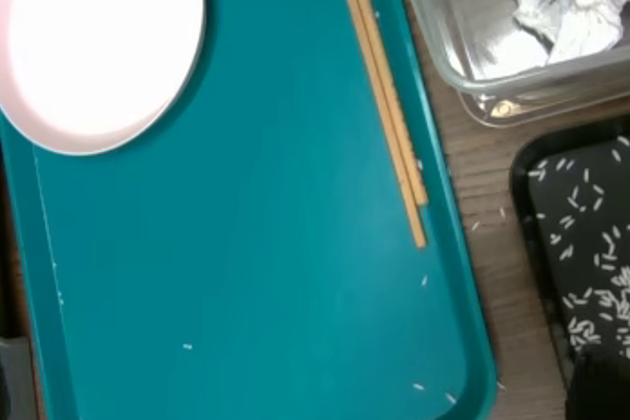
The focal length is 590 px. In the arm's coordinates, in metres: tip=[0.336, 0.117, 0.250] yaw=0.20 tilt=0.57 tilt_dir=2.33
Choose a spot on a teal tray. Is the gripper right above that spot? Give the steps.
Teal tray: pixel (214, 239)
Spot straight below the gripper: (432, 240)
Error right in the image ≈ -0.140 m
Error up in the image ≈ -0.004 m
Image right, in the arm's axes = (cos(yaw), sin(yaw)) = (cos(0.20), sin(0.20)) = (0.980, 0.199)
Image up, in the arm's axes = (-sin(yaw), cos(yaw)) = (-0.199, 0.980)
Move = error right × image right + error up × image up = -0.140 × (0.980, 0.199) + (-0.004) × (-0.199, 0.980) = (-0.136, -0.032) m
New position = tip + move = (0.336, 0.117) + (-0.136, -0.032) = (0.200, 0.085) m
Distance to move = √((-0.136)² + (-0.032)²) = 0.140 m
Lined up (within 0.02 m)? 0.140 ≥ 0.02, so no
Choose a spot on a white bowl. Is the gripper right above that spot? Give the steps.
White bowl: pixel (95, 15)
Spot straight below the gripper: (432, 240)
Error right in the image ≈ -0.236 m
Error up in the image ≈ 0.153 m
Image right, in the arm's axes = (cos(yaw), sin(yaw)) = (cos(0.20), sin(0.20)) = (0.980, 0.199)
Image up, in the arm's axes = (-sin(yaw), cos(yaw)) = (-0.199, 0.980)
Move = error right × image right + error up × image up = -0.236 × (0.980, 0.199) + 0.153 × (-0.199, 0.980) = (-0.262, 0.103) m
New position = tip + move = (0.336, 0.117) + (-0.262, 0.103) = (0.074, 0.220) m
Distance to move = √((-0.262)² + 0.103²) = 0.282 m
Lined up (within 0.02 m)? 0.282 ≥ 0.02, so no
